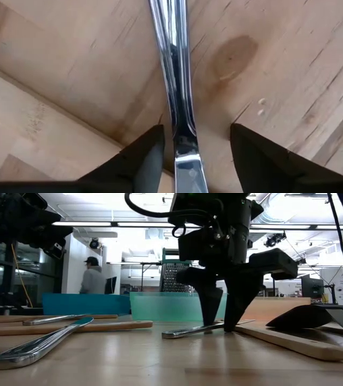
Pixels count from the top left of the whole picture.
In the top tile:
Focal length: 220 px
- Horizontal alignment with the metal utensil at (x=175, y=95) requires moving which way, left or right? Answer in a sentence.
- For alignment with the metal utensil at (x=175, y=95), the direction of travel is left.
